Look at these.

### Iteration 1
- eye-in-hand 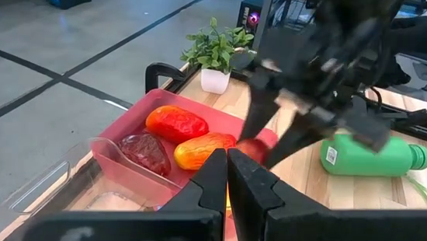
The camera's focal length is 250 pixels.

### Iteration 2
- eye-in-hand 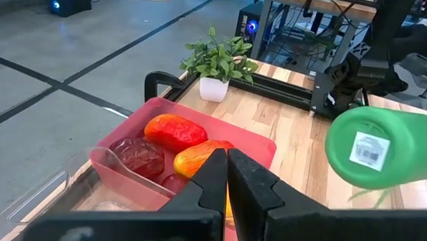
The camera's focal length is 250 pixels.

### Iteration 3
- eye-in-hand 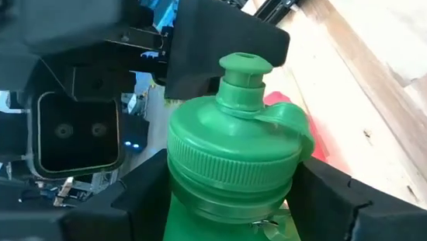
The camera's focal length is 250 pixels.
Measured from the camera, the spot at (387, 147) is 1 foot away.
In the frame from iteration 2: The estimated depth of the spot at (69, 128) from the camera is 5 feet.
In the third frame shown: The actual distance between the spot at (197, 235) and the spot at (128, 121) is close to 13 feet.
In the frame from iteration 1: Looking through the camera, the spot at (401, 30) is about 6 feet away.
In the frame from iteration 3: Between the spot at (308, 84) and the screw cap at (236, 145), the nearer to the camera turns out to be the screw cap at (236, 145).
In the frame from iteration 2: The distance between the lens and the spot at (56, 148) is 5 feet.
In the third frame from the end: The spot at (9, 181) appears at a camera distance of 4 feet.
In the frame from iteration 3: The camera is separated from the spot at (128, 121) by 12 feet.
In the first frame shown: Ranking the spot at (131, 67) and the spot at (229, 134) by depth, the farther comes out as the spot at (131, 67).
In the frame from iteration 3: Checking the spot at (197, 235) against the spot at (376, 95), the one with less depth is the spot at (197, 235).
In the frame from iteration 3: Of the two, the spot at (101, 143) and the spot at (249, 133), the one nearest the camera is the spot at (249, 133).
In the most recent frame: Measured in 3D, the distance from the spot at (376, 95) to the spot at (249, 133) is 1 foot.
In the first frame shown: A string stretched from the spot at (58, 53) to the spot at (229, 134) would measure 8 feet.
